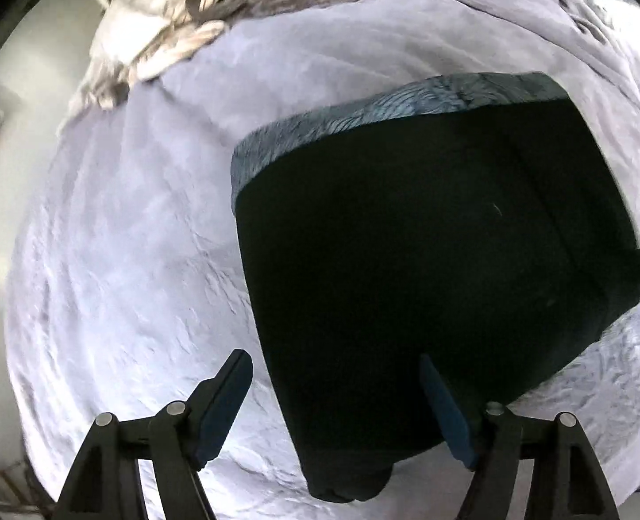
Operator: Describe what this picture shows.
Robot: A two-jawed black gripper reaches over a pale, wrinkled cover where a black piece of fabric with a grey-blue patterned edge lies, with some beige and brown cloth at the upper left.
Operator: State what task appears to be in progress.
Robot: The gripper appears to be handling or folding a dark piece of fabric on a bed.
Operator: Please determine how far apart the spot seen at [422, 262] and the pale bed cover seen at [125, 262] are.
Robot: 25.5cm
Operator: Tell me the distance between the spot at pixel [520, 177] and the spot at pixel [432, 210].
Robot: 6.2cm
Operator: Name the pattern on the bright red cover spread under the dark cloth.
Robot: The cover is pale lavender-white, not red, and looks plain.
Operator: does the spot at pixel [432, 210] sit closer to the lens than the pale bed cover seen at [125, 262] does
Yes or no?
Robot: yes
